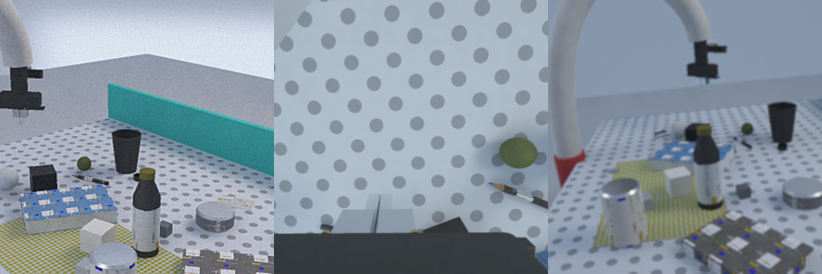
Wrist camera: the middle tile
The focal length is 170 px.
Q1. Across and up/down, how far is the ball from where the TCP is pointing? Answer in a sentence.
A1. To aim the arm at the ball, jog it 15.5 cm right and 1.3 cm up.

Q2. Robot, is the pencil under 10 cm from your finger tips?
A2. no

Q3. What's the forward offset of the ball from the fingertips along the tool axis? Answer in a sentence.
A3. The approach-axis offset between the TCP and the ball is 9.0 cm.

